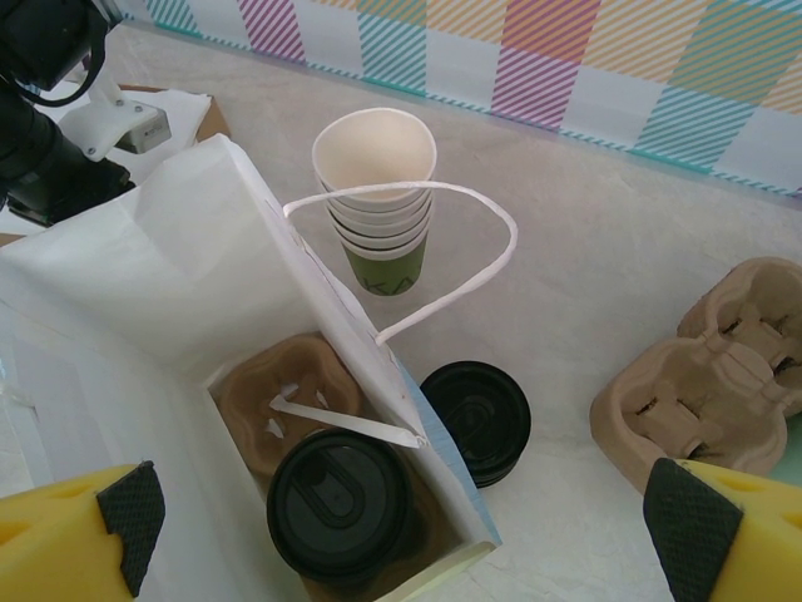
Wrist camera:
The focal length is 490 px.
Please find the distance between the white paper bag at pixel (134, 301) and the gripper's fingertips. [meters]
The white paper bag is 0.238 metres away.
